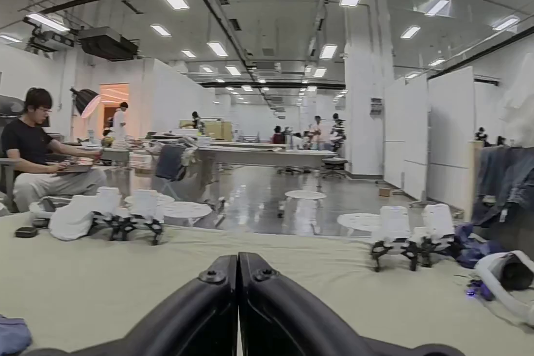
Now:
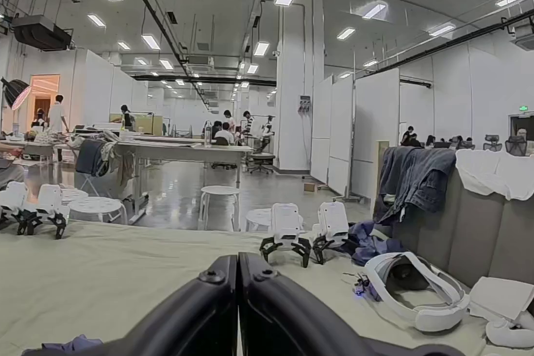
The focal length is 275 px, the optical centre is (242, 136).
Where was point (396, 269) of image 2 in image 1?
[506, 269]
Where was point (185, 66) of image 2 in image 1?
[251, 72]
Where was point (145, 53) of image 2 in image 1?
[211, 61]
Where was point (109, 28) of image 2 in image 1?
[174, 37]
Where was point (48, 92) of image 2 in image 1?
[117, 100]
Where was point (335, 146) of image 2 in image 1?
[410, 149]
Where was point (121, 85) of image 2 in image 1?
[189, 92]
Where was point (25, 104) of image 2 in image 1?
[95, 112]
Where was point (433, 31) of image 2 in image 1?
[497, 25]
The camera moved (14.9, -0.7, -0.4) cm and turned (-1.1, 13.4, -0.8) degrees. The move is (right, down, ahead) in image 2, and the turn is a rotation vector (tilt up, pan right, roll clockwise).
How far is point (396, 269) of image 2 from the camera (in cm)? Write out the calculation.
Match in image 1: (506, 269)
Lens distortion: too large to triangulate
Estimated depth ≈ 61.7 cm
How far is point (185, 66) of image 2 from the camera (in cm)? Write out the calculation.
Match in image 1: (251, 72)
Lens distortion: small
With the camera's turn undone = (251, 72) rotated by (1.1, -13.4, 0.8) degrees = (187, 65)
Disparity in x = 187 - 185 = 2 px, too small to triangulate
Estimated depth ≈ 771.4 cm
